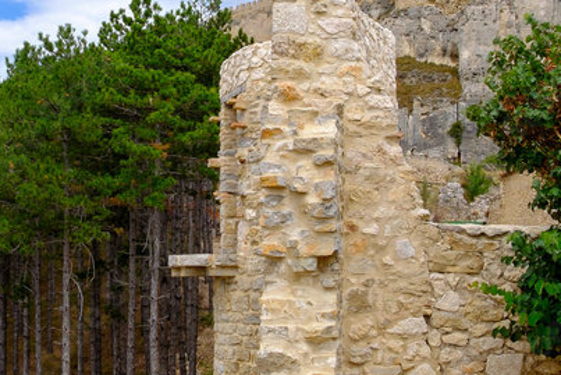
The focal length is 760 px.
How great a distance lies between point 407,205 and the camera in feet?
19.5

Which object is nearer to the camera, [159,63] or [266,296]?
[266,296]

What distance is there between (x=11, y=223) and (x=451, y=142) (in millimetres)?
24949

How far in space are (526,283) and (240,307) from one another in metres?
2.30

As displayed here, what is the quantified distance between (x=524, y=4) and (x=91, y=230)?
31.7 metres

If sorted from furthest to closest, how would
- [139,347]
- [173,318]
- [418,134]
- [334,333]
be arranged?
[418,134] → [139,347] → [173,318] → [334,333]

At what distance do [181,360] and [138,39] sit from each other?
8372mm

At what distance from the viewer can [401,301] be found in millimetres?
5842

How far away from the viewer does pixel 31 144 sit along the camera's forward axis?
48.9ft

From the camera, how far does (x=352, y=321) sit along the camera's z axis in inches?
225

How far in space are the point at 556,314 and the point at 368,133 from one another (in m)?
1.78

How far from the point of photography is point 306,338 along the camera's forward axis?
15.9ft

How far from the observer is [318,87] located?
18.7 ft

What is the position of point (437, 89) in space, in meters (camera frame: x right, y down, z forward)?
(7.51, -4.84, 38.28)

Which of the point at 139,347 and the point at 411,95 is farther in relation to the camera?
the point at 411,95

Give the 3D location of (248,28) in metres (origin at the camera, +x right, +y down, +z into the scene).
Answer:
(-2.36, -11.34, 53.47)

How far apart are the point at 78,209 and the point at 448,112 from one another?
956 inches

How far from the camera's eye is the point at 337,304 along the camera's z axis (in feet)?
16.8

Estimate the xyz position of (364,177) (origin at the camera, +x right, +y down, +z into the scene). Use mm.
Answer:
(606, -84, 5876)

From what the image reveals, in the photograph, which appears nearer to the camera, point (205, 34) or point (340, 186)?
point (340, 186)

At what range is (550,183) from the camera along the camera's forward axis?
5.60 metres

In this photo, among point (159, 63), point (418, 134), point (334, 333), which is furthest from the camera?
point (418, 134)

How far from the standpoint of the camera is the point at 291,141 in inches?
209
